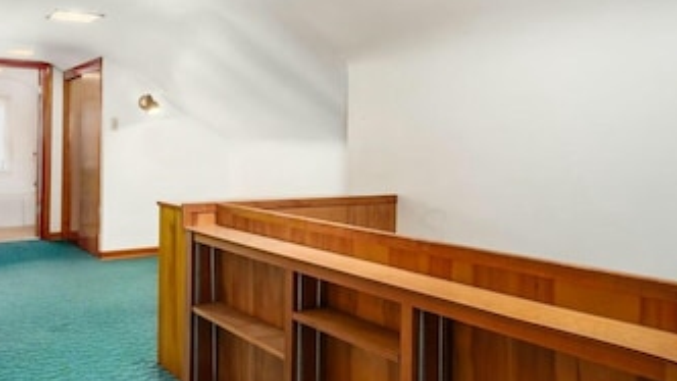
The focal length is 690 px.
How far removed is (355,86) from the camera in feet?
15.1

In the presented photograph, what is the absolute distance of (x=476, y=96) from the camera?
371 cm

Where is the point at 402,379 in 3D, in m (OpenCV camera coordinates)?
(0.18, 0.53, 1.91)

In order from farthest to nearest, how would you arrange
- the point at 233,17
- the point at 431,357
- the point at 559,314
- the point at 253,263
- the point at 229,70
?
the point at 229,70, the point at 233,17, the point at 253,263, the point at 431,357, the point at 559,314

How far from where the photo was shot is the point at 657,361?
4.33ft

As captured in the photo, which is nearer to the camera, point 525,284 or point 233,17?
point 525,284

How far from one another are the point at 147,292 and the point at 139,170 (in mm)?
2111

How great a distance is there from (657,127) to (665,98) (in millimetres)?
115

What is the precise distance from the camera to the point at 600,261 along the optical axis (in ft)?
10.0

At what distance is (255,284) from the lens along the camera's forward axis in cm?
298

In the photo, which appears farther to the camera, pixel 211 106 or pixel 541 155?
pixel 211 106

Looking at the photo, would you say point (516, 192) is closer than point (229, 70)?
Yes

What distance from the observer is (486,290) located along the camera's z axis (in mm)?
1874

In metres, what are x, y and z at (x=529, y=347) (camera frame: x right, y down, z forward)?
(0.49, 0.41, 1.77)

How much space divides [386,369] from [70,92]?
676cm

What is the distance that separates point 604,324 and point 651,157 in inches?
61.2

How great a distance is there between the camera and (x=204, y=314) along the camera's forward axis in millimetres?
3037

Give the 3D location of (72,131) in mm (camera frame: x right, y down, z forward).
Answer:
(-3050, -670, 7824)

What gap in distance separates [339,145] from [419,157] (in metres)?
1.97

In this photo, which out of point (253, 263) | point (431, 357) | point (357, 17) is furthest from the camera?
point (357, 17)

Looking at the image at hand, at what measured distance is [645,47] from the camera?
288cm

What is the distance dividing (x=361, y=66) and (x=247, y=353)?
220 centimetres

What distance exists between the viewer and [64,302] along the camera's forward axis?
5.01 m
